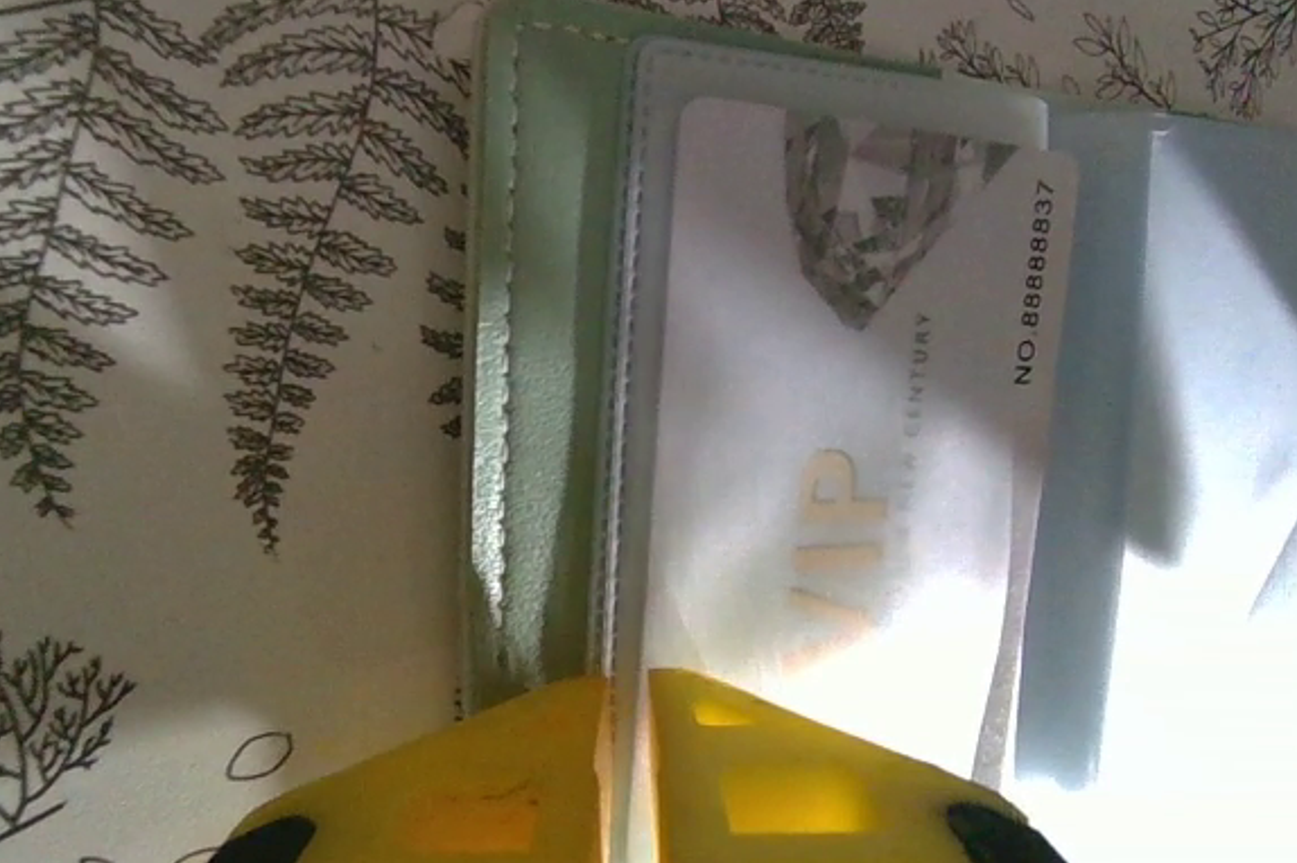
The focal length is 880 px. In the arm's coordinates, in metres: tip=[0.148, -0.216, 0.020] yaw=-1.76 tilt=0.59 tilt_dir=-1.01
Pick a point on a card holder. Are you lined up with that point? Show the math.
Card holder: at (538, 416)
Going straight down, the gripper lands at: (599, 690)
Gap right in the image: about -0.008 m
Gap up in the image: about 0.033 m
Image right, in the arm's axes = (cos(yaw), sin(yaw)) = (cos(-1.76), sin(-1.76)) = (-0.188, -0.982)
Image up, in the arm's axes = (-sin(yaw), cos(yaw)) = (0.982, -0.188)
Move = gap right * image right + gap up * image up = -0.008 * (-0.188, -0.982) + 0.033 * (0.982, -0.188) = (0.034, 0.002) m
Target = tip + move = (0.148, -0.216) + (0.034, 0.002) = (0.182, -0.214) m
Length of the move = sqrt(0.034^2 + 0.002^2) = 0.034 m
Lined up (within 0.02 m)? 0.034 >= 0.02, so no
